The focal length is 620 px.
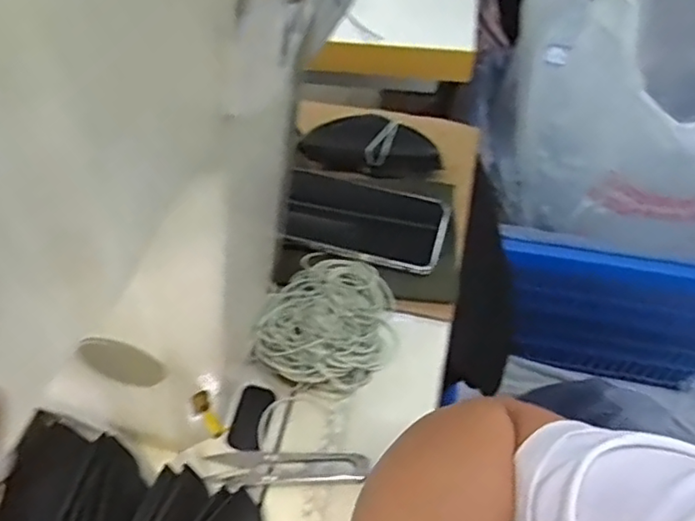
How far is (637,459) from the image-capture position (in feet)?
0.98

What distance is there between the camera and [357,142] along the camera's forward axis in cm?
59.8

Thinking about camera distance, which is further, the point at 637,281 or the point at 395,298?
the point at 637,281

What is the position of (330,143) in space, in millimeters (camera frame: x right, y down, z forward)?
(-17, -109, 601)

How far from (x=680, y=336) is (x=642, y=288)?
0.409ft

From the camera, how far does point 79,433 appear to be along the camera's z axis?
1.385ft

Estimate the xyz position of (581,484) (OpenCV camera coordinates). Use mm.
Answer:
(113, 108, 293)

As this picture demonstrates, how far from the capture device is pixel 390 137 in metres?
0.60

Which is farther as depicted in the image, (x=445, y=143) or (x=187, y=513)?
(x=445, y=143)

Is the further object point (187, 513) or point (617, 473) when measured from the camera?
point (187, 513)

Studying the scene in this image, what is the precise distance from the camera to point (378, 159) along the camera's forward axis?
596 mm

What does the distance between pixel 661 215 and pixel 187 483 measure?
63.6 cm

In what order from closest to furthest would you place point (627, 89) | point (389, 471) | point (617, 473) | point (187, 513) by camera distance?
point (617, 473), point (389, 471), point (187, 513), point (627, 89)

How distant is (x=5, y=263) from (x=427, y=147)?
1.699 ft

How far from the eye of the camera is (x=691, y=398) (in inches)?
37.65

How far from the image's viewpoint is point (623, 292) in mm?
843

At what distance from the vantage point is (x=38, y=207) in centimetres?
12.2

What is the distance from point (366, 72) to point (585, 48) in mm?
272

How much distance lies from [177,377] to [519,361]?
0.76 meters

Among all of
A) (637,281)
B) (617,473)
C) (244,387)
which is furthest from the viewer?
(637,281)

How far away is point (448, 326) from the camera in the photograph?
1.691ft

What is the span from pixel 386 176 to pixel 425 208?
2.38 inches

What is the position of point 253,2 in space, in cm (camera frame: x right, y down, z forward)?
(-2.7, -7.3, 18.4)
